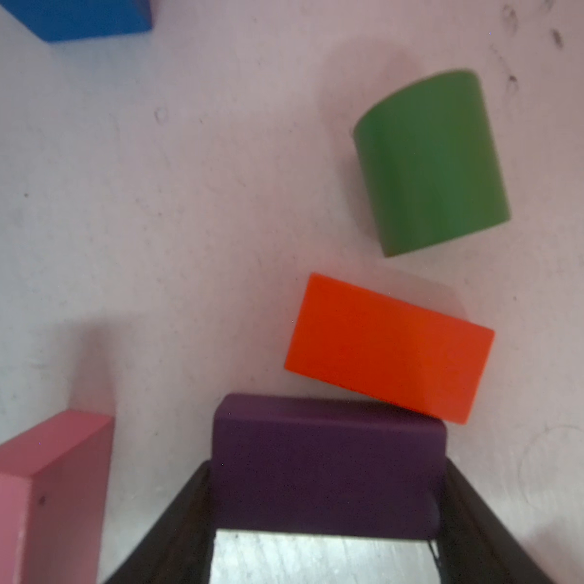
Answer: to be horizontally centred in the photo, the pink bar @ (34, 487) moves right.
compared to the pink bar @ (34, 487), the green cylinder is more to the right in this shot.
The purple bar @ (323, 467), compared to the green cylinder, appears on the left side in the image.
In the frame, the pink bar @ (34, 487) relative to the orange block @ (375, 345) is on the left.
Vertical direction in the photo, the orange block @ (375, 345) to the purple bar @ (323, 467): down.
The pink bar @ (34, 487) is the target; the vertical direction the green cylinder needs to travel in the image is down.
